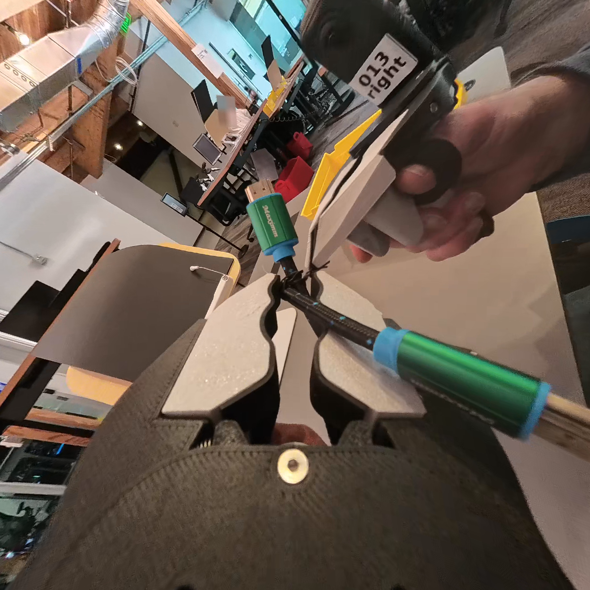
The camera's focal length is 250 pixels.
### checking depth order, the spot at pixel (241, 282) or the spot at pixel (348, 335) nearer the camera?
the spot at pixel (348, 335)

### How far off is the spot at pixel (101, 302) from whoever took this picture?
0.531 m

### What distance separates the spot at pixel (529, 265) from the camera?
0.274 m

### camera to the spot at pixel (348, 105) distance pls
3.250 m

### What's the distance from my viewpoint to the spot at pixel (539, 440)?
0.208 m

### What is the depth value of the spot at pixel (15, 518)?
4.040 m

